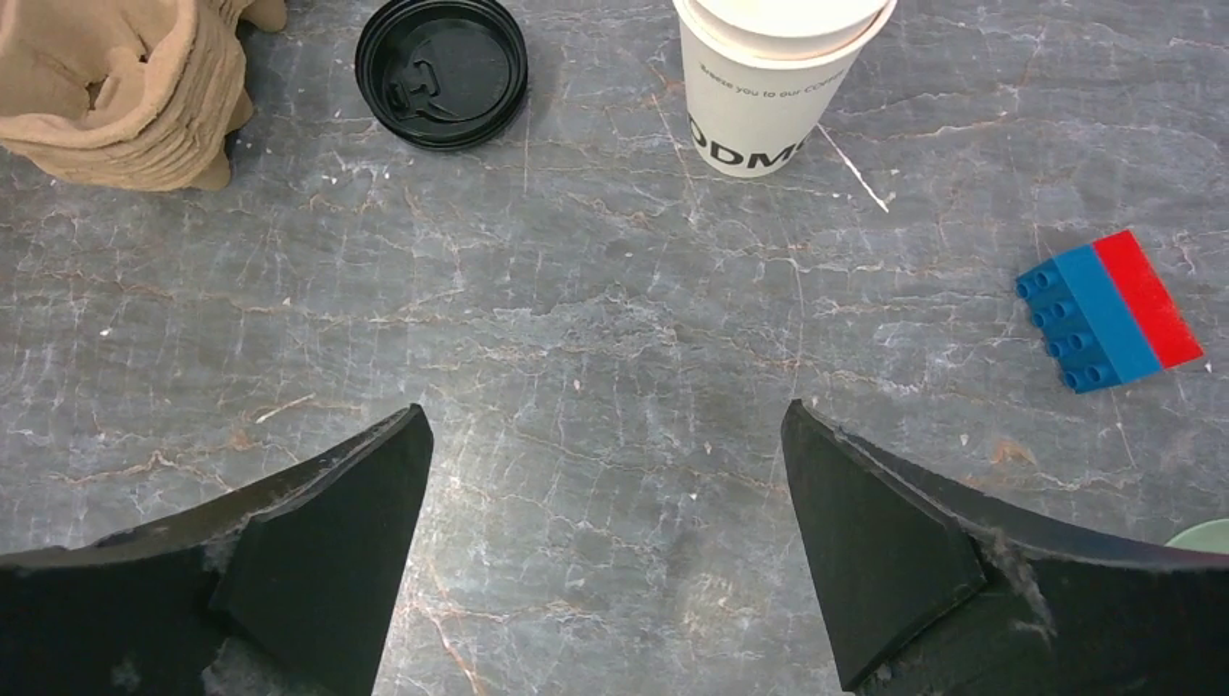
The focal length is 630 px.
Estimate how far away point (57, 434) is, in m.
0.338
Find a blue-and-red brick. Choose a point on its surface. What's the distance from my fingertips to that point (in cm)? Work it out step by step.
Where the fingertips would meet: at (604, 420), depth ≈ 15.0 cm
Blue-and-red brick: at (1107, 318), depth ≈ 27.9 cm
Forward = object depth - fingertip depth = 27.9 - 15.0 = 12.9 cm
Right of the fingertips ≈ 22.4 cm
Down from the fingertips ≈ -3.1 cm
Total distance = sqrt(forward^2 + right^2 + down^2) = sqrt(12.9^2 + 22.4^2 + (-3.1)^2) = 26.0 cm
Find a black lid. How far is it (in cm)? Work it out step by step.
Position in the image: (441, 58)
Opposite edges: (357, 75), (526, 75)
Apparent size = 526 - 357 = 169 px
Actual size ≈ 9.2 cm
Distance = focal length * actual size / apparent size = 630 * 9.2 / 169 = 34.3 cm
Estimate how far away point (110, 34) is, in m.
0.330
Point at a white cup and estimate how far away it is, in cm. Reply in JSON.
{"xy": [770, 50], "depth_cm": 22.8}
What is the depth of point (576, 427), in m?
0.317
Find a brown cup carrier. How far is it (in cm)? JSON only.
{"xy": [142, 138], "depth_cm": 28.7}
